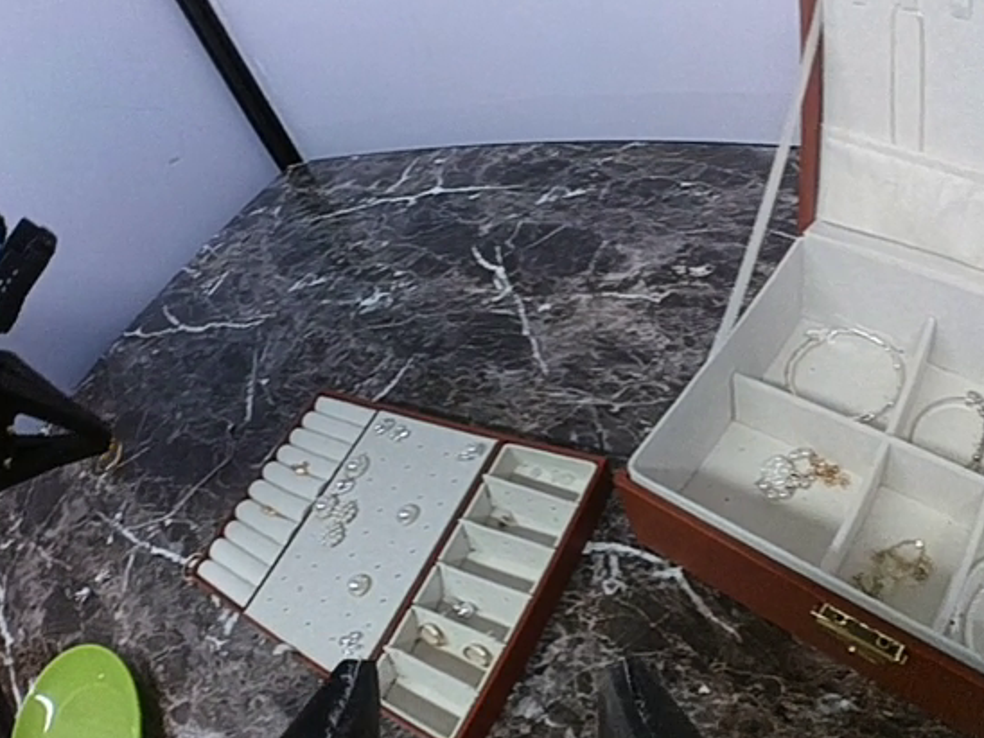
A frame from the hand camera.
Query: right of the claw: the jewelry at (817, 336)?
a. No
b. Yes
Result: b
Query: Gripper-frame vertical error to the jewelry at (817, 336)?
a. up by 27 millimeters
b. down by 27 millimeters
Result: b
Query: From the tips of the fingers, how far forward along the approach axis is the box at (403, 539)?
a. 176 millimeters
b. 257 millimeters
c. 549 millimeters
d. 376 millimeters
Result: a
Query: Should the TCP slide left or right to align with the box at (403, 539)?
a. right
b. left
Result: b
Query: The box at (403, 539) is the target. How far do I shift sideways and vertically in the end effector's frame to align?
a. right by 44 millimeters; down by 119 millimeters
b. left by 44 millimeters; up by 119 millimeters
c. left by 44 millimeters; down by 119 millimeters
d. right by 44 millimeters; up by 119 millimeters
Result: c
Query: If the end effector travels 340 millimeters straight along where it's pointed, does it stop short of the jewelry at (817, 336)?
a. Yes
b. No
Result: b
